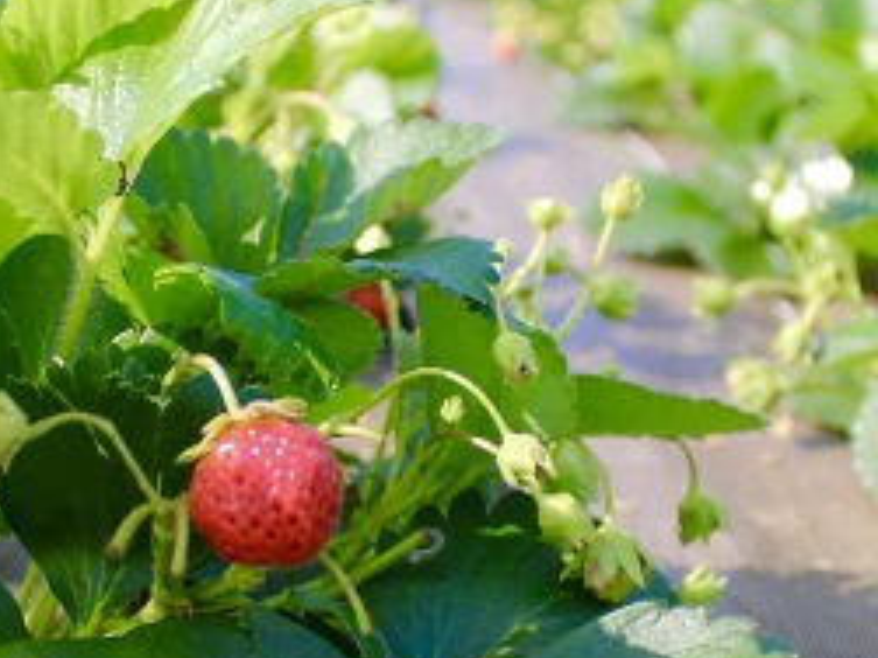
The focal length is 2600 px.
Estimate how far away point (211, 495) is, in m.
0.419
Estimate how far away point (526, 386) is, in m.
0.504
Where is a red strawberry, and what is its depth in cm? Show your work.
Pixel: (267, 491)
Opposite edges: (208, 540), (327, 446)
Span in the image = sqrt((327 - 208)^2 + (540 - 446)^2) = 152 px
True span: about 2.4 cm
Depth = focal length * true span / span in the image = 2600 * 2.4 / 152 = 41.1 cm
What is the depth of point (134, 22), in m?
0.485
